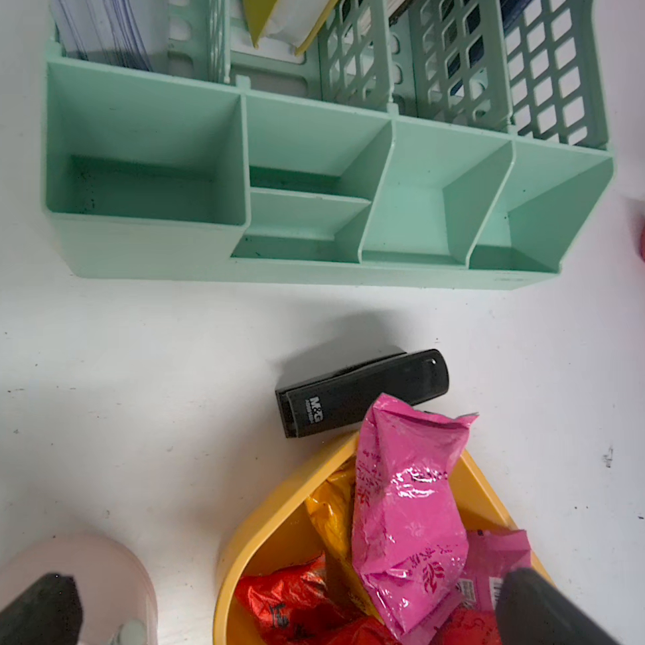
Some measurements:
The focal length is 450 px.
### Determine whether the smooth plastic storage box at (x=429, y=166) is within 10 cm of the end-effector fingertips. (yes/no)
no

